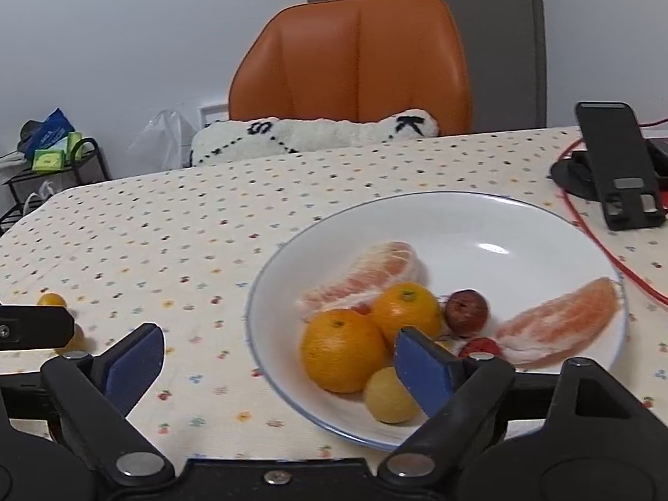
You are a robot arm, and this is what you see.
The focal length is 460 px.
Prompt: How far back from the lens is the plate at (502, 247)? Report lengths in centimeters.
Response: Approximately 27.5 centimeters

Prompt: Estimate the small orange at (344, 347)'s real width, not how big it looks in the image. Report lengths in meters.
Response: Approximately 0.040 meters

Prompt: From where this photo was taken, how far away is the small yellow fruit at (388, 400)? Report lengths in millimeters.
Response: Approximately 188 millimeters

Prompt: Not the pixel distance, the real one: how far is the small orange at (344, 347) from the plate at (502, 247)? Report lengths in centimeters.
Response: Approximately 14.1 centimeters

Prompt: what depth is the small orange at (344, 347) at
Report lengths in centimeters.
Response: Approximately 20.6 centimeters

